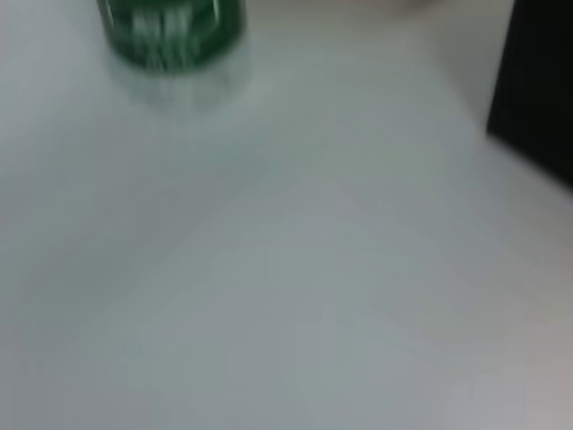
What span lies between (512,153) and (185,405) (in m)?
0.163

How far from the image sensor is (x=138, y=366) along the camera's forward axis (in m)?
0.368

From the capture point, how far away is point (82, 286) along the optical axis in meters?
0.387

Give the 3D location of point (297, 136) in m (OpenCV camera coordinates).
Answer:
(0.005, -0.033, 0.423)

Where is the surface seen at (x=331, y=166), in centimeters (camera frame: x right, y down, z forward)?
(1.8, -2.0, 41.4)

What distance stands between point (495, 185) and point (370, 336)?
83mm

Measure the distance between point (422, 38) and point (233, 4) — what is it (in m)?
0.097

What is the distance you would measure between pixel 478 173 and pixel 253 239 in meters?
0.093

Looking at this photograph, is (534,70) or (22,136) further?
(22,136)

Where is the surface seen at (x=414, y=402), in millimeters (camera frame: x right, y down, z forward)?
(44, 64, 358)

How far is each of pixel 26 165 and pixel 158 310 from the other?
9.1 cm

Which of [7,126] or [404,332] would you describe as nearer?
[404,332]

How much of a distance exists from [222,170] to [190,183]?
0.047 feet

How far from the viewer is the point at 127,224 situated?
15.83 inches

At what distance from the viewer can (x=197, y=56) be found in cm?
39.9

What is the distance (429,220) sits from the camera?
398 millimetres

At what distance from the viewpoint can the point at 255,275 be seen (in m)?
0.387

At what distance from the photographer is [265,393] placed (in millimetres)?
361

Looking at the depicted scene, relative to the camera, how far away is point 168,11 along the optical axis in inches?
14.81

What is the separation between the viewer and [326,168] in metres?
0.414

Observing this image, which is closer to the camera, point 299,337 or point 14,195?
point 299,337
